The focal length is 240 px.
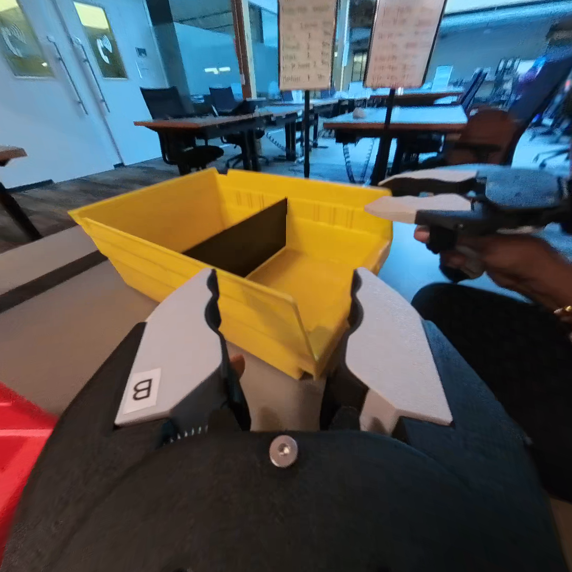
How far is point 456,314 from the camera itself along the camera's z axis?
230mm

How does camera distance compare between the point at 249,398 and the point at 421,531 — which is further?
the point at 249,398

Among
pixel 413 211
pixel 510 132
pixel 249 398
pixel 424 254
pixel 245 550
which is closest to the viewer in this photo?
pixel 245 550

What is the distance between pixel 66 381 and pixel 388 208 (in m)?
0.34

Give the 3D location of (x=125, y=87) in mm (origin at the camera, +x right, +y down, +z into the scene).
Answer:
(-2637, -3268, 3944)

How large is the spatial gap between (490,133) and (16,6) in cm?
511.0

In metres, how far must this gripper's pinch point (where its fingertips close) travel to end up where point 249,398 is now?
0.12

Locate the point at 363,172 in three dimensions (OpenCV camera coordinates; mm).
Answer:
(911, -1322, 2806)

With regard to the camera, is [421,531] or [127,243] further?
[127,243]

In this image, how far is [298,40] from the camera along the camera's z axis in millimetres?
1051

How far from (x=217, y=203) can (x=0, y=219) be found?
3.57m

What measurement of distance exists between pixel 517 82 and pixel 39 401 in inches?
256.90

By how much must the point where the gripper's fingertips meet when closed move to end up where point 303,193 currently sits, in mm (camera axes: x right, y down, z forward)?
(23, -113, 176)

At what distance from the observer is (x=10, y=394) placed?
0.12 metres

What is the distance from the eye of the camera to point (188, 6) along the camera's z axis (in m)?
3.94

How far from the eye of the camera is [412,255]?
13.76 inches

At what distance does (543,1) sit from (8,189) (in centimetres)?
812.5

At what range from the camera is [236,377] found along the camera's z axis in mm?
205

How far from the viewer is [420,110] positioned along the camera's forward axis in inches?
70.10

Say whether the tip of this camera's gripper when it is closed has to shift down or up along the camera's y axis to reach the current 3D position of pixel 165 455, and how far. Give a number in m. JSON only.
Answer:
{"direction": "down", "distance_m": 0.044}

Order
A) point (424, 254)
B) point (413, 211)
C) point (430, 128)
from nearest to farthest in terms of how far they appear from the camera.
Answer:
1. point (413, 211)
2. point (424, 254)
3. point (430, 128)

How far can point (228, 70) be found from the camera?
478.1cm

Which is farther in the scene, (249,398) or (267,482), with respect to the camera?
(249,398)

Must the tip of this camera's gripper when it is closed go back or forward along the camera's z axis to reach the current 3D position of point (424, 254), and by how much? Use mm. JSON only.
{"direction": "forward", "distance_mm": 207}

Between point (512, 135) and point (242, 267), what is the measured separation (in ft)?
6.24

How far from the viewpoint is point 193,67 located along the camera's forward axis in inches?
169.21

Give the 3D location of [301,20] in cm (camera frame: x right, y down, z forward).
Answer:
(6.5, -112.4, 101.7)
